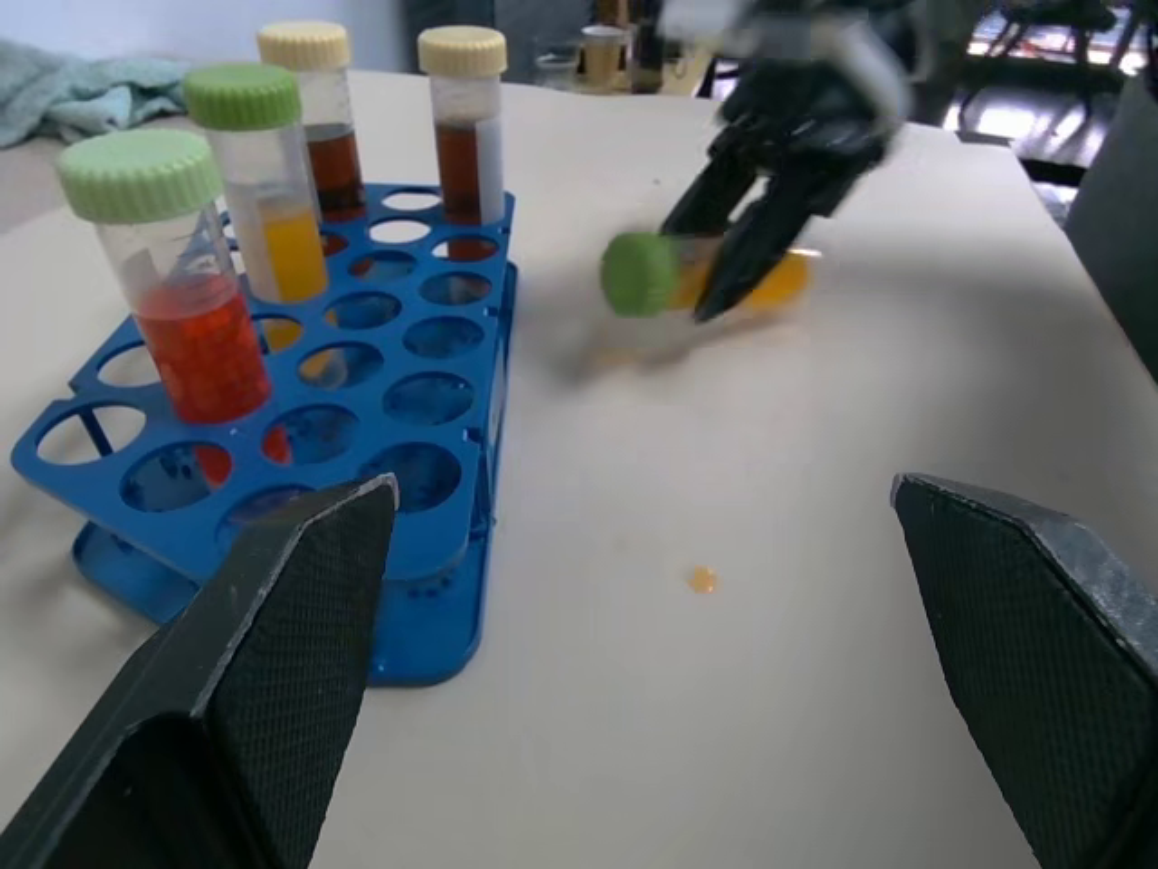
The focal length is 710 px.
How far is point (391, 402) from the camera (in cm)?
22.0
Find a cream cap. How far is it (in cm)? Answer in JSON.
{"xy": [456, 53], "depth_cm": 27.1}
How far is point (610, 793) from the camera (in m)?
0.170
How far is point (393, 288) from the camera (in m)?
0.268
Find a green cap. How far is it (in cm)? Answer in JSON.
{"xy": [138, 176], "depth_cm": 15.9}
